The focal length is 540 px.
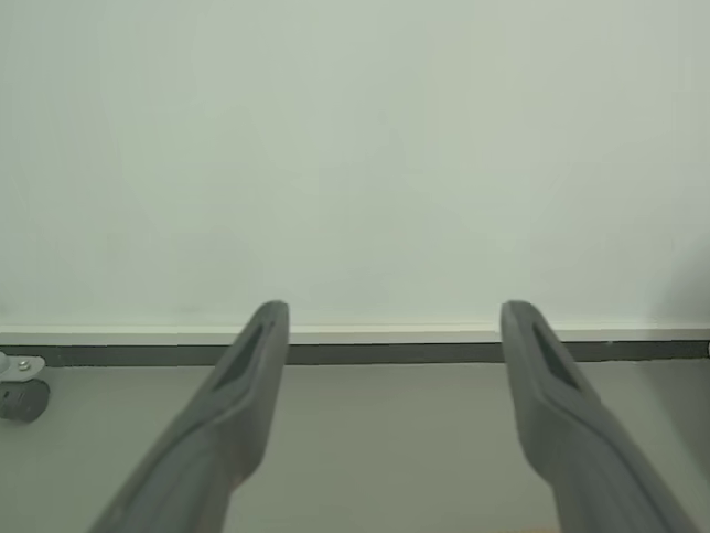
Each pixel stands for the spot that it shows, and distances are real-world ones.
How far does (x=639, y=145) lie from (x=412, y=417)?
0.454 metres

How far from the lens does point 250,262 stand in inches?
27.67

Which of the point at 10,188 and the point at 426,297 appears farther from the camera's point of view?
the point at 426,297

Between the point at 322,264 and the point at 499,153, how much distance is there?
0.862 ft

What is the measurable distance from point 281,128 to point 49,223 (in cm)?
30.5

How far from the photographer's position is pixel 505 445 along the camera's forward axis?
0.677 metres

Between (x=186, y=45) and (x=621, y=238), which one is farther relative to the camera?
(x=621, y=238)

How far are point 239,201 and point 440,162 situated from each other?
0.245 m

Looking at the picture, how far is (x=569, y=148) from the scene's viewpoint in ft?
2.102

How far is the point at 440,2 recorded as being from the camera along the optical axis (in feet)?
1.828

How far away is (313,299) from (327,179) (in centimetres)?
17.6

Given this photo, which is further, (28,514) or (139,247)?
(139,247)

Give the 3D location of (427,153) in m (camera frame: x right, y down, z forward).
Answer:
(0.087, -0.133, 0.639)

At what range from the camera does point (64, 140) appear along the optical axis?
2.007 feet

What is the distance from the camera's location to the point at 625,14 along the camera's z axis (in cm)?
56.7

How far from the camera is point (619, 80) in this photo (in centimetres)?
60.1

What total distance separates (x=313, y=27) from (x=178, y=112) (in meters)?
0.173

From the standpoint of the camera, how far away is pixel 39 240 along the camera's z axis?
0.671 m

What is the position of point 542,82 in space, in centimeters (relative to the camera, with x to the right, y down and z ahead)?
(21.3, -20.8, 60.1)

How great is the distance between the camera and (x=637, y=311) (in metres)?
0.776

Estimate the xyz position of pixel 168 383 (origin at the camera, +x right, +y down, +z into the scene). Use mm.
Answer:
(-258, 163, 752)
